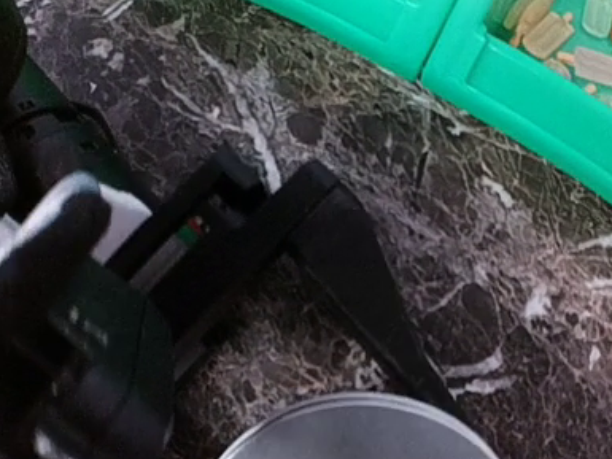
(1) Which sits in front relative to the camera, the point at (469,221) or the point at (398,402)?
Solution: That would be the point at (398,402).
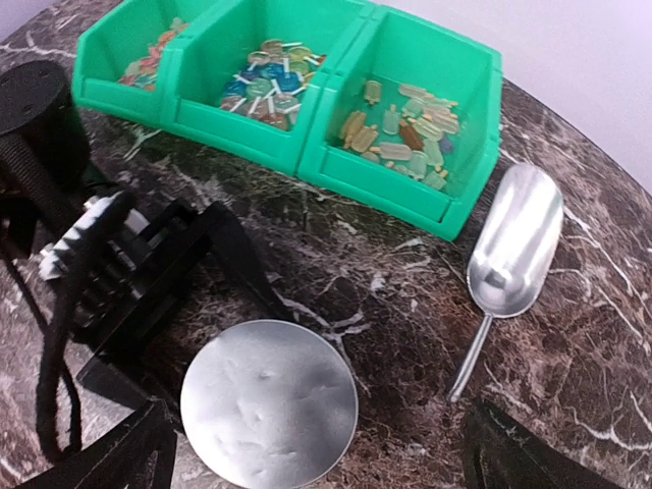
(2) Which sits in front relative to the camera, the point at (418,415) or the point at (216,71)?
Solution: That would be the point at (418,415).
